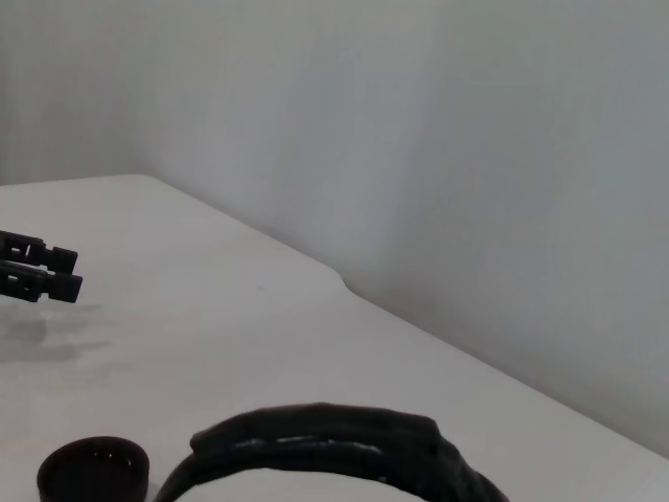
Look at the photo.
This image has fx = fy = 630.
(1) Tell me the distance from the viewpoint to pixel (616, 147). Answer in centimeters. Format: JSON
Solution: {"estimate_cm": 45.5}
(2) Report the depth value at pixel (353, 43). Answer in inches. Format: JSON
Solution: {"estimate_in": 23.7}
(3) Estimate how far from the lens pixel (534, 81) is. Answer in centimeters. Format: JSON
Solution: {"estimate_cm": 48.7}
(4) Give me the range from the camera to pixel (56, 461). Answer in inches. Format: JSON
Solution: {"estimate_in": 12.7}
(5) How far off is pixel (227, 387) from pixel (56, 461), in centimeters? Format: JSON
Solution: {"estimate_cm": 14.1}
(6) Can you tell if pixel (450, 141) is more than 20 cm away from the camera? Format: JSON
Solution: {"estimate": true}
